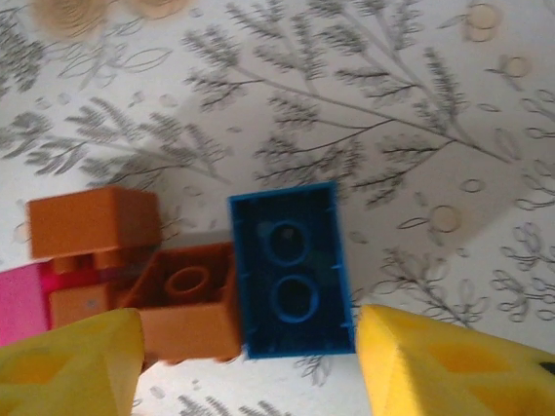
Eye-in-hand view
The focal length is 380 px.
> Would the small orange-brown plastic brick at x=185, y=289 have to move leftward in the picture to reach its centre?
No.
> If this photo were cut into a left photo and a right photo, which one, right or left, would the small orange-brown plastic brick at x=185, y=289 mostly fit into?
Left.
